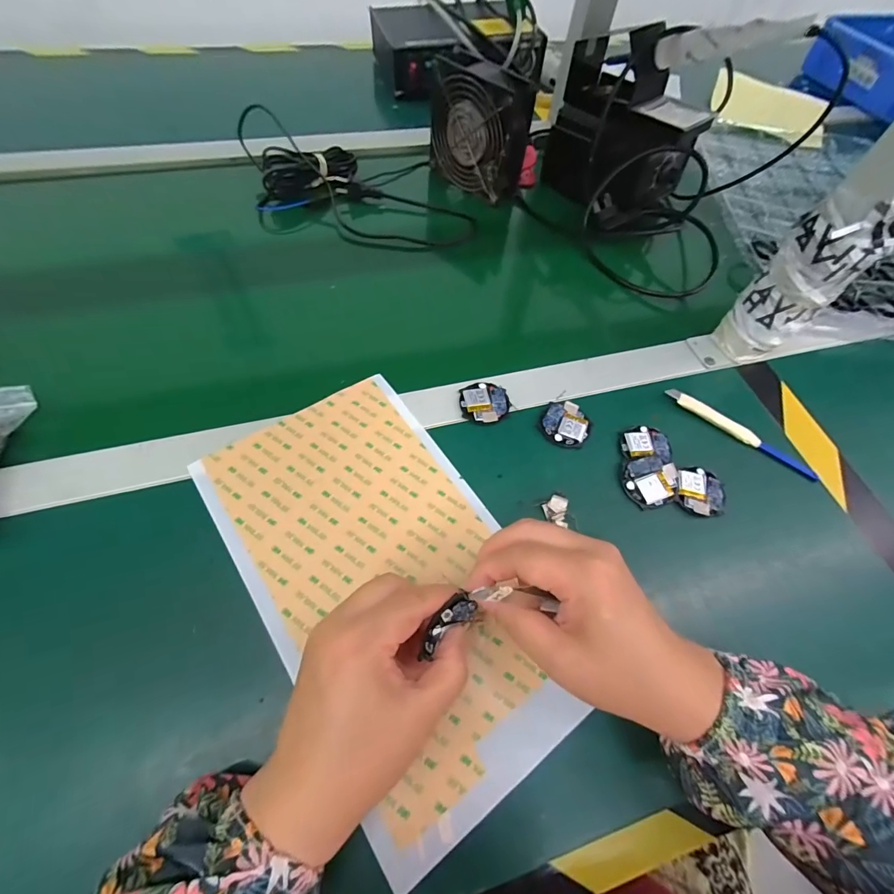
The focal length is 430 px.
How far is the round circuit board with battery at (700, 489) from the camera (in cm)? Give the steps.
Opposite edges: (675, 497), (725, 497)
Physical span ~ 4.0 cm
Span in the image = 725 - 675 = 50 px
Depth = focal length * physical span / span in the image = 430 * 4.0 / 50 = 34.4 cm
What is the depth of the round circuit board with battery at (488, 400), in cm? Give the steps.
Opposite edges: (459, 403), (510, 403)
Physical span ~ 4.6 cm
Span in the image = 510 - 459 = 51 px
Depth = focal length * physical span / span in the image = 430 * 4.6 / 51 = 38.8 cm
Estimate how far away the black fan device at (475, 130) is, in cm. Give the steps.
Opposite edges: (490, 61), (490, 203)
Physical span ~ 17.3 cm
Span in the image = 203 - 61 = 142 px
Depth = focal length * physical span / span in the image = 430 * 17.3 / 142 = 52.4 cm
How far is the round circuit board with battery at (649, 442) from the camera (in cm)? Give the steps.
Opposite edges: (619, 442), (670, 446)
Physical span ~ 4.4 cm
Span in the image = sqrt((670 - 619)**2 + (446 - 442)**2) = 51 px
Depth = focal length * physical span / span in the image = 430 * 4.4 / 51 = 37.1 cm
